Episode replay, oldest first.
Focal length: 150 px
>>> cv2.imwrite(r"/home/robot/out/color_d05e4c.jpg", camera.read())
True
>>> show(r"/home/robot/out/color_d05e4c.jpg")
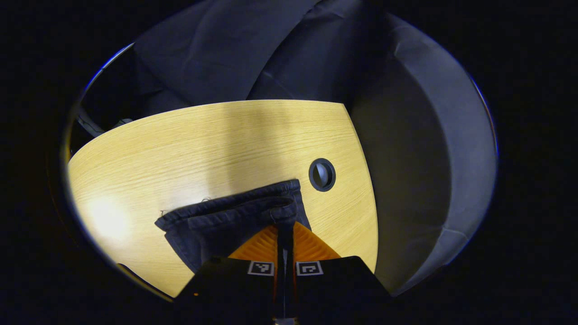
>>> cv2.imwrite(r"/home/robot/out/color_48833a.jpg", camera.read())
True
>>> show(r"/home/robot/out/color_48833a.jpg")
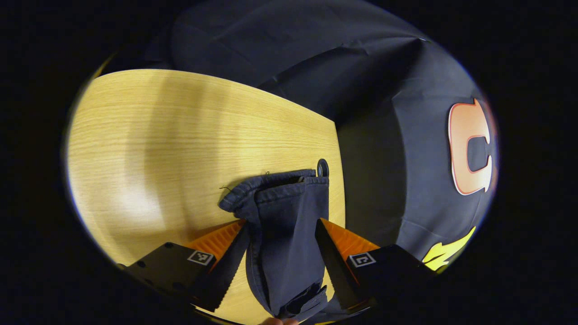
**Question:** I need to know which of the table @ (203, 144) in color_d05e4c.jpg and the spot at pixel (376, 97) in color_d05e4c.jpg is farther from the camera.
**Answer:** spot at pixel (376, 97) in color_d05e4c.jpg

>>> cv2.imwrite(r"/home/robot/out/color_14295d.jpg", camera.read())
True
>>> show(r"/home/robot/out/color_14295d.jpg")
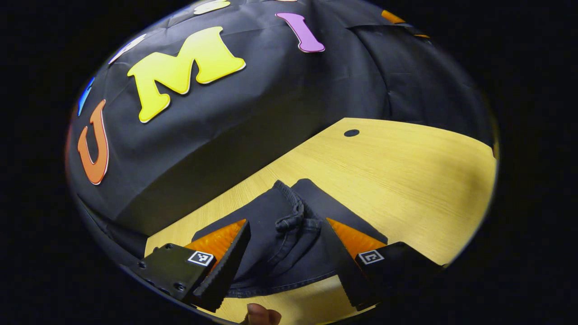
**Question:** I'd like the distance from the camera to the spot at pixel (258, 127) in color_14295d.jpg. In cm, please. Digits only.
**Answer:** 40.1

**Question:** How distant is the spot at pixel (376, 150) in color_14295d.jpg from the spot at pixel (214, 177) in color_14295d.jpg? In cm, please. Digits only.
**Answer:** 43.7

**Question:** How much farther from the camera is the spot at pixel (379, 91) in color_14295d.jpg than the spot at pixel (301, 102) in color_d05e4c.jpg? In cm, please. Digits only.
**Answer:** 32.8

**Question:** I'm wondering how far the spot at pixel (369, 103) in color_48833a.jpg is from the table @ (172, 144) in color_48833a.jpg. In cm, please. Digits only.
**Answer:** 42.9

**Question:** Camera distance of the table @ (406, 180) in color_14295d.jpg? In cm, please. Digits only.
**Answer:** 18.1

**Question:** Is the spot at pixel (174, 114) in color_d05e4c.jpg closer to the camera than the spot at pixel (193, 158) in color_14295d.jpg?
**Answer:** yes

